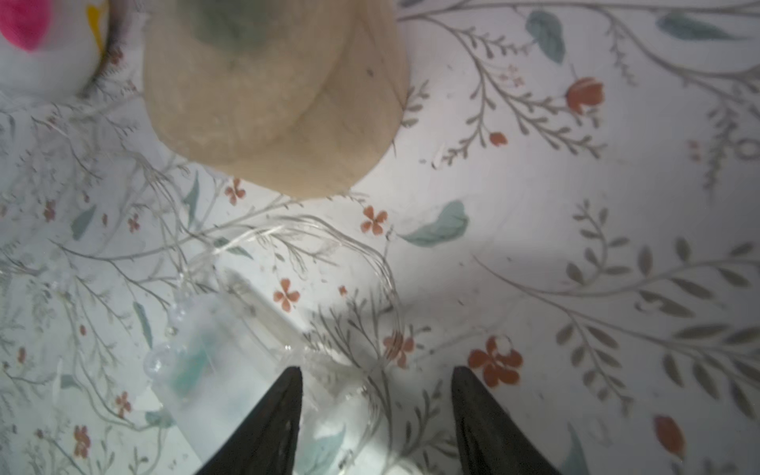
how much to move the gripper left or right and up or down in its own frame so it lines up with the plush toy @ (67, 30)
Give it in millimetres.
199 mm to the left, 120 mm up

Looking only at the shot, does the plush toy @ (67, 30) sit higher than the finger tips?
yes

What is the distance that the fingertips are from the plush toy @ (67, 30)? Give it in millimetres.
272 mm

